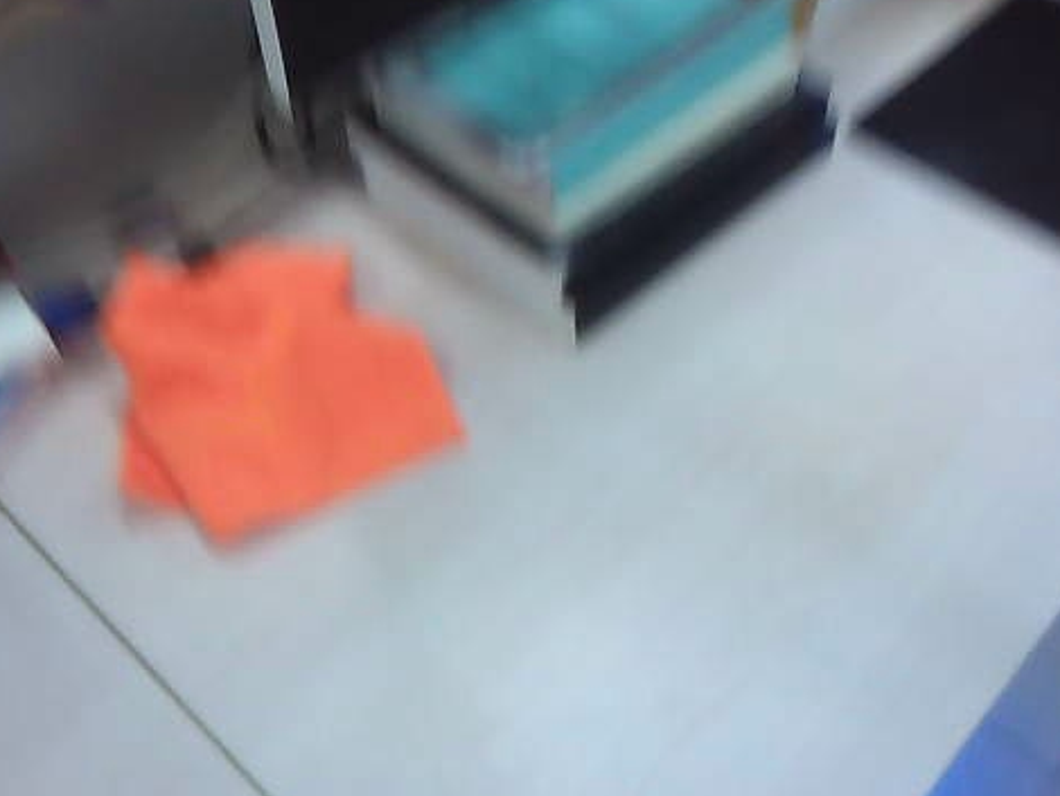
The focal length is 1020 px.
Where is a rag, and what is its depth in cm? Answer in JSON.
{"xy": [269, 384], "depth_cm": 60.3}
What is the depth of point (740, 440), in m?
0.629
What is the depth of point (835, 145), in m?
0.797
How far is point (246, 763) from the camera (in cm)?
50.6
